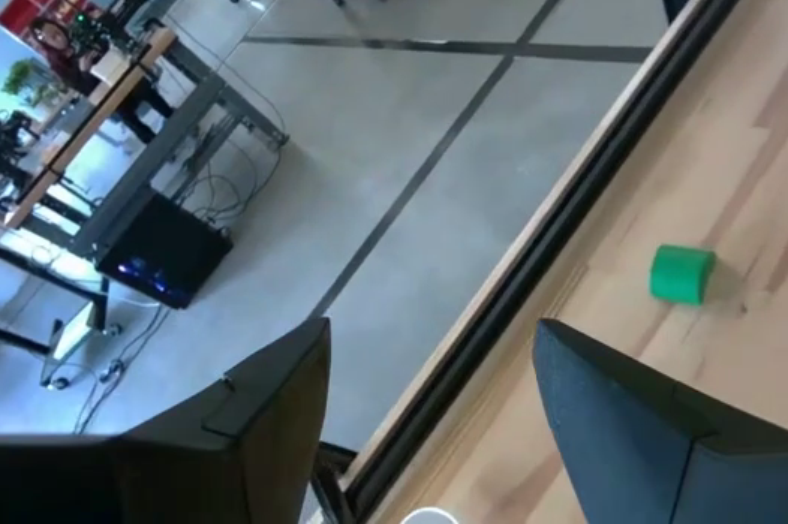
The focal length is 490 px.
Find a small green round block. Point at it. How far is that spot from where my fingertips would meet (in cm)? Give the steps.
Where the fingertips would meet: pixel (440, 343), depth ≈ 11.0 cm
Small green round block: pixel (683, 264), depth ≈ 31.1 cm
Forward = object depth − fingertip depth = 31.1 − 11.0 = 20.1 cm
Right of the fingertips ≈ 17.6 cm
Down from the fingertips ≈ -1.6 cm
Straight-line distance = √(forward² + right² + down²) = √(20.1² + 17.6² + (-1.6)²) = 26.8 cm
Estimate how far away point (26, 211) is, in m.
2.497
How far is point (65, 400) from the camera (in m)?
2.900
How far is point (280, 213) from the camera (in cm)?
263.9
